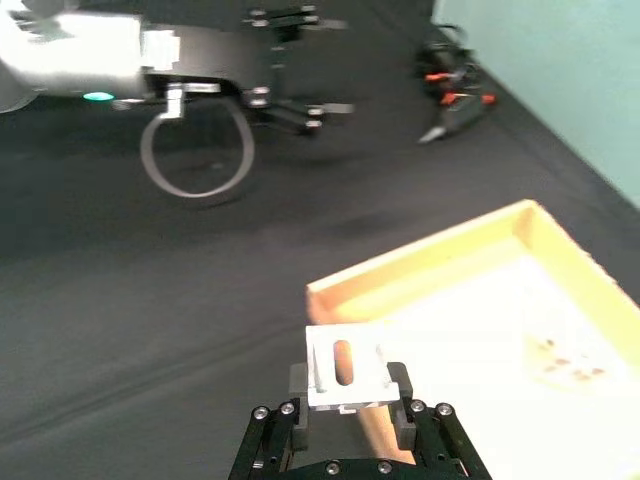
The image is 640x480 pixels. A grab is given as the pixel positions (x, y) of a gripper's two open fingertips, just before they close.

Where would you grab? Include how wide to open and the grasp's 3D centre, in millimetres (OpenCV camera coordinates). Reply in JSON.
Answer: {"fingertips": [[414, 80], [492, 88]], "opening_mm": 87, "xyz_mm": [150, -174, 436]}

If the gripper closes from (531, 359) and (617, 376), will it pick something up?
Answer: Yes

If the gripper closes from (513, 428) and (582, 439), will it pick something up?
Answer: No

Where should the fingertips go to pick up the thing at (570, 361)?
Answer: [[555, 341], [597, 398]]

